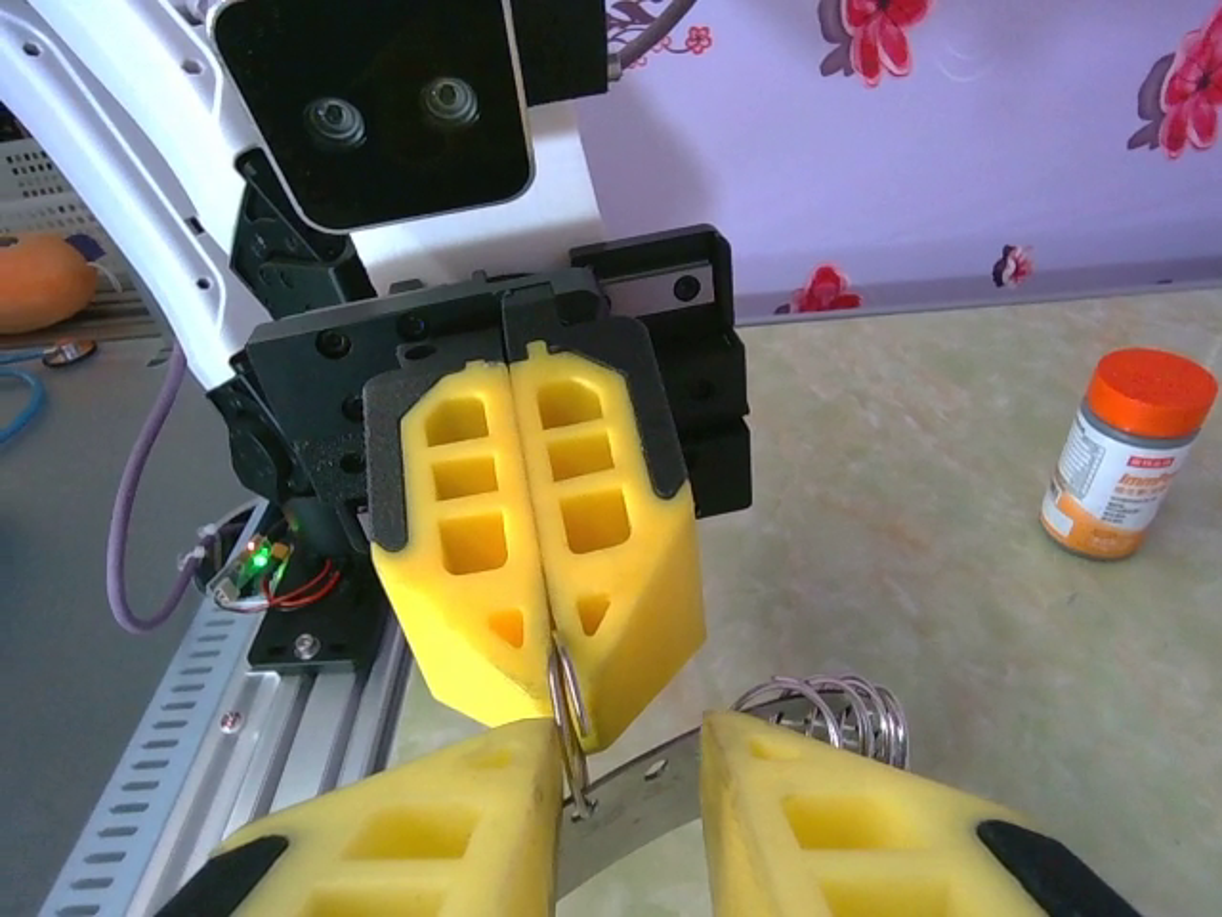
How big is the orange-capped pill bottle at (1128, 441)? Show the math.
True span ≈ 11.3 cm
Opposite edges: (1080, 552), (1168, 353)
Apparent span = √((1168 − 1080)² + (552 − 353)²) = 218 px
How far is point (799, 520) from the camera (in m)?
0.458
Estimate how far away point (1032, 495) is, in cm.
45.6
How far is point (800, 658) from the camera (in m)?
0.384
